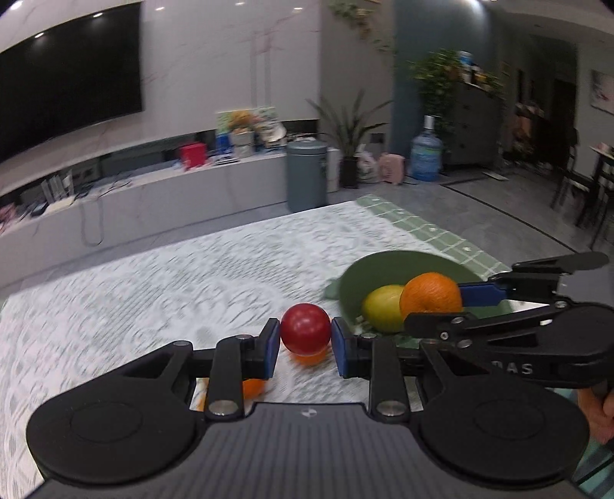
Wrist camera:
distance from the spot at column 488, row 44 to the spot at column 71, row 242 (meters): 4.7
distance from the spot at column 209, row 181 to the spot at column 443, row 351 (meters): 1.6
distance from the spot at column 319, row 80 to the spot at column 517, row 151 (meters): 3.9
the spot at column 71, row 242 or the spot at column 488, row 44 nearer camera: spot at column 71, row 242
farther from camera (the spot at column 443, row 351 vs the spot at column 517, row 151): spot at column 517, row 151
